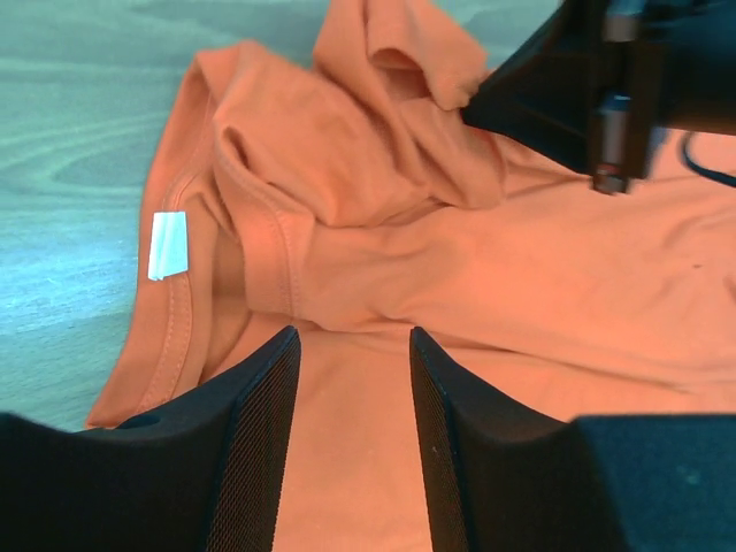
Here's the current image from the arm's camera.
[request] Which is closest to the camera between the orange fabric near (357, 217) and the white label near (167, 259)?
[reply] white label
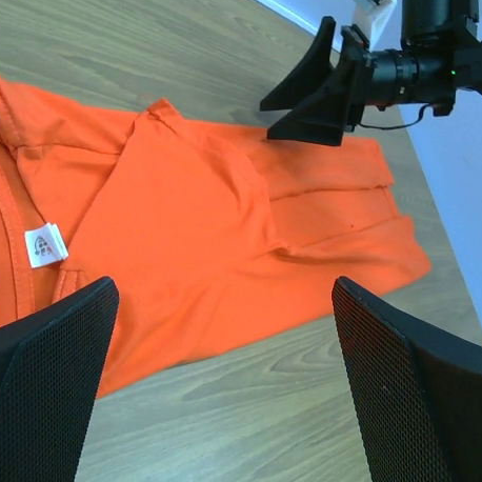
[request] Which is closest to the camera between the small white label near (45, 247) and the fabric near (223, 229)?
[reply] small white label
